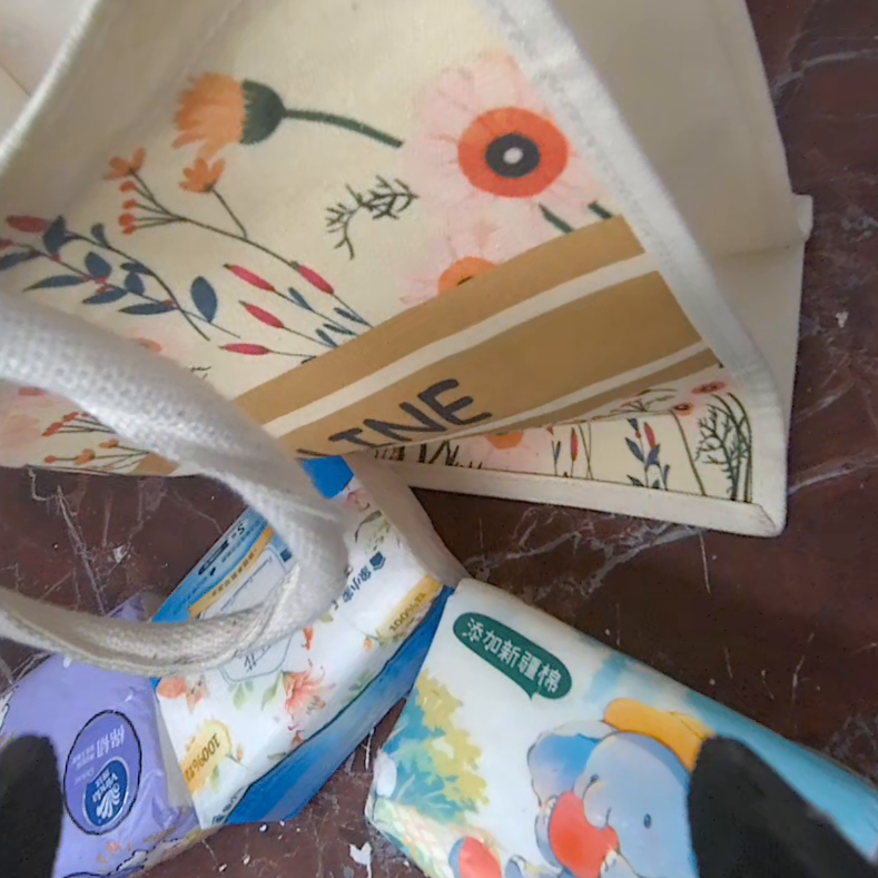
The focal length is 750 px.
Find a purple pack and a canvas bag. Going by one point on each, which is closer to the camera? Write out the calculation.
Purple pack: pixel (77, 704), depth ~ 35.6 cm
Canvas bag: pixel (210, 116), depth ~ 14.0 cm
Depths: 14.0 < 35.6
Closer: canvas bag
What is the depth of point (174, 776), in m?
0.324
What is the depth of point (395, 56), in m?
0.138
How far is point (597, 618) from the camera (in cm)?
30.8
